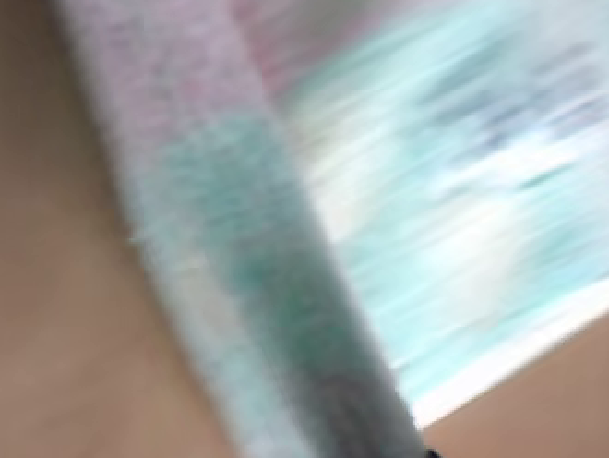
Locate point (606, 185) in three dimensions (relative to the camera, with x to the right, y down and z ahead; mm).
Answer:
(68, -10, 183)

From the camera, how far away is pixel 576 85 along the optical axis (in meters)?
0.18

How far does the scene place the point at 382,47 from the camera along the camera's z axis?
17.3 cm

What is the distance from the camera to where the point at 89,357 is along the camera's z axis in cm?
18.8

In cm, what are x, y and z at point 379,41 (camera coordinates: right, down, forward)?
(1.5, -3.8, 17.3)

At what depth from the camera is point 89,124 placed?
191 millimetres

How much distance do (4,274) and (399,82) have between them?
0.309ft

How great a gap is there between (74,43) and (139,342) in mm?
66

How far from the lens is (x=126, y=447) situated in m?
0.19

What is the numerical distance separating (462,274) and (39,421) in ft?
0.32

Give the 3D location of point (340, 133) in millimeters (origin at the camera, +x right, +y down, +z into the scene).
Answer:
(7, -19, 171)

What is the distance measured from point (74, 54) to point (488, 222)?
9.6 centimetres

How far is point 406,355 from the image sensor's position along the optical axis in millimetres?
182

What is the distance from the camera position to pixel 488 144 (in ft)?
0.59

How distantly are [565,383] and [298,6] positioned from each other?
10.0cm

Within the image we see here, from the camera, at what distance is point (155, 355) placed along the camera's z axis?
0.615ft

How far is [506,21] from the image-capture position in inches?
7.12

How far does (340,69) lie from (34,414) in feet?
0.33
